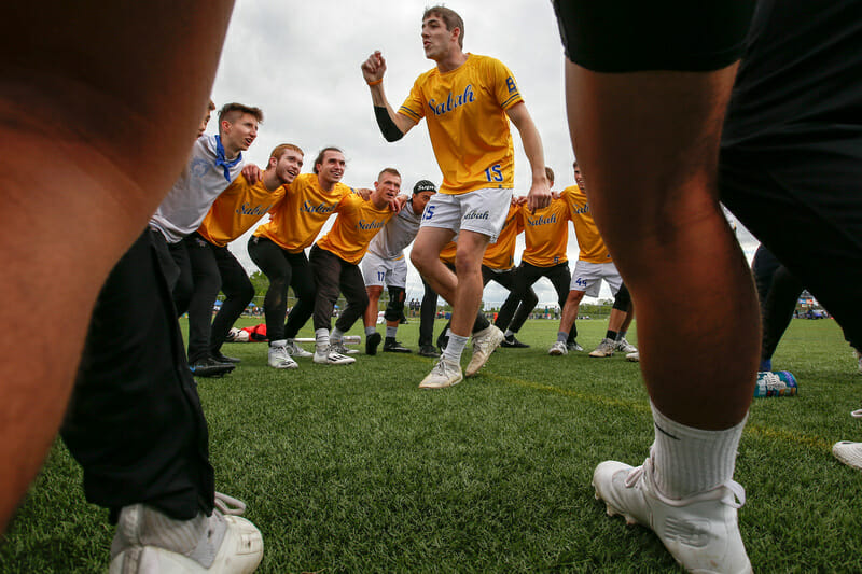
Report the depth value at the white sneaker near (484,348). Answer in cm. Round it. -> ~256 cm
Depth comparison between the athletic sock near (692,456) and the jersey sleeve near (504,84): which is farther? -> the jersey sleeve
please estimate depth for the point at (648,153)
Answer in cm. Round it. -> ~53 cm
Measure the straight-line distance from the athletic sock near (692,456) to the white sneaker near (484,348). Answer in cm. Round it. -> ~190 cm
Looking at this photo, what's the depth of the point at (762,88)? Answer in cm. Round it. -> ~63 cm
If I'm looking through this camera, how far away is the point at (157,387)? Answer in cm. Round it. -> ~66 cm
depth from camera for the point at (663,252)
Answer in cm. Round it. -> ~57 cm
